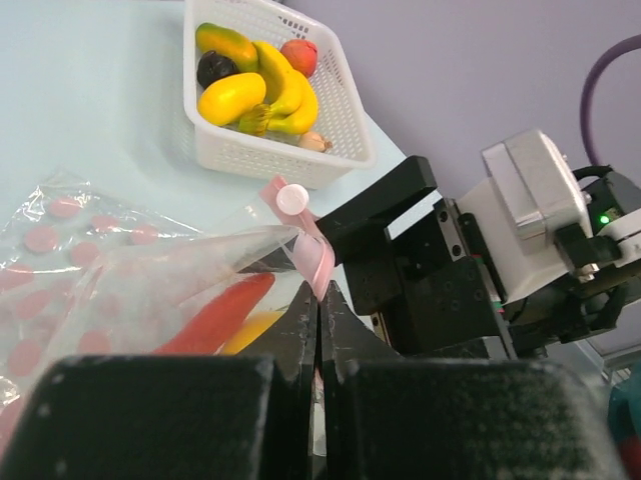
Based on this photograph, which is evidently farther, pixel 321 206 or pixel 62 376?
pixel 321 206

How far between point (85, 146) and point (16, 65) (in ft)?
0.433

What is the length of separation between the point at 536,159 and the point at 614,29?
1.899ft

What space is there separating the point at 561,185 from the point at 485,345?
0.239 ft

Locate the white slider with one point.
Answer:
(292, 198)

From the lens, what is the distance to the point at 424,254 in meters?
0.207

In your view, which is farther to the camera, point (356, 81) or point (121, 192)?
point (356, 81)

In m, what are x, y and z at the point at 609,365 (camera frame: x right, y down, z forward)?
(0.525, 0.236, 0.705)

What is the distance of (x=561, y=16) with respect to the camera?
0.577m

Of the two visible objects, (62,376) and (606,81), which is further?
(606,81)

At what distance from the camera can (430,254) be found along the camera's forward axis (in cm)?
20.3

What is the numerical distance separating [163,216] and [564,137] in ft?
2.053

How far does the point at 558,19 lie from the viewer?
0.580 metres

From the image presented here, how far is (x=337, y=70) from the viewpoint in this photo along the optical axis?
2.119ft

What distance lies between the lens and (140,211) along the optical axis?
437 millimetres

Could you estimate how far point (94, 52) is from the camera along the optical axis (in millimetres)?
529

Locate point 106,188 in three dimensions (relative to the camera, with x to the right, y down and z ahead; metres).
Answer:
(-0.240, -0.054, 0.434)

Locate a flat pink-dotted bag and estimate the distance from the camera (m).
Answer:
(60, 225), 0.385 m

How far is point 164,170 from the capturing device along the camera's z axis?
1.591ft

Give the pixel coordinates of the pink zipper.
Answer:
(318,262)
